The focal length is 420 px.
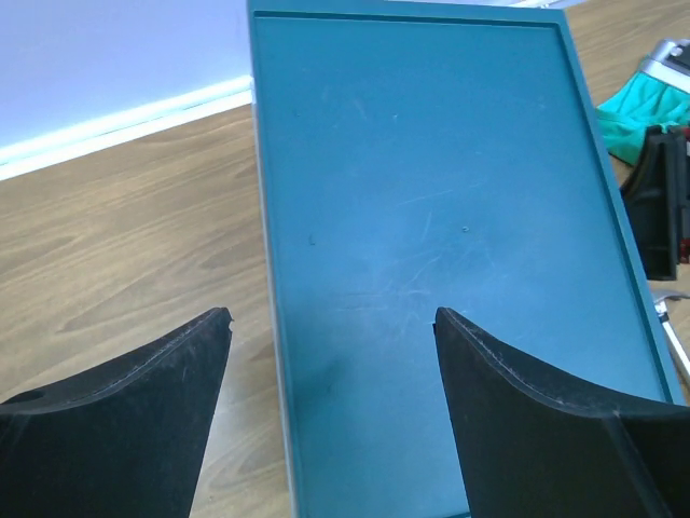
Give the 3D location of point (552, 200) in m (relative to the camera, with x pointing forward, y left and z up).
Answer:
(0.270, -0.132, 0.041)

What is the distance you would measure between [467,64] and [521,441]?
0.272 meters

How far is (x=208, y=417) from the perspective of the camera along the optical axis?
5.01 inches

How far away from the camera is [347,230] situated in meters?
0.239

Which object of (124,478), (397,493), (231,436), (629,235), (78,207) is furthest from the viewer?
(78,207)

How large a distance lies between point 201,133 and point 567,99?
318 mm

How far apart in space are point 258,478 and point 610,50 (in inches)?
25.15

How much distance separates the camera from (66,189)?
372mm

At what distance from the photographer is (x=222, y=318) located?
5.61 inches

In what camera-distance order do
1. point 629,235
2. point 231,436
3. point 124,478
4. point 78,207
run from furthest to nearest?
point 78,207 → point 231,436 → point 629,235 → point 124,478

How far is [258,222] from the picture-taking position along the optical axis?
15.57 inches

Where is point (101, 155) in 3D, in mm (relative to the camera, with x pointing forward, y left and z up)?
(385, 226, 99)

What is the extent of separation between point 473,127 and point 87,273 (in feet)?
1.082

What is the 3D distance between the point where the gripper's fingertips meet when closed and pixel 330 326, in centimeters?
7.6

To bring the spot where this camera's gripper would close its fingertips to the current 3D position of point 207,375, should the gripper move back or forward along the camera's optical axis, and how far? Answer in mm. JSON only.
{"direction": "back", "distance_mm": 24}

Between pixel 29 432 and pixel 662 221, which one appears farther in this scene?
pixel 662 221

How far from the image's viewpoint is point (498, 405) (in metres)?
0.089

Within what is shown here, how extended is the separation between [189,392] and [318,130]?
183 millimetres

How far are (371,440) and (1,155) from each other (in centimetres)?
40.0

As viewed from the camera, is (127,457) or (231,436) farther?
(231,436)

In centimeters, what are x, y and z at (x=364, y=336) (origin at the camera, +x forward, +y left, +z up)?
(22.6, -0.9, -3.8)

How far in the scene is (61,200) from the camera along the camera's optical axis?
0.368 meters

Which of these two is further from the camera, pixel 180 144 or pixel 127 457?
pixel 180 144

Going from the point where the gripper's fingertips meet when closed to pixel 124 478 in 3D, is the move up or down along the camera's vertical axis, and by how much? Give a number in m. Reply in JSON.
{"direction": "down", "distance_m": 0.022}

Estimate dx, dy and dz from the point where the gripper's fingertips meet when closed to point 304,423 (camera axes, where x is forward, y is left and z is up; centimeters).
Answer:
(6.0, 1.5, -6.0)

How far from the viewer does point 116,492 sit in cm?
7.7

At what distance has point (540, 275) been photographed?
0.255 m
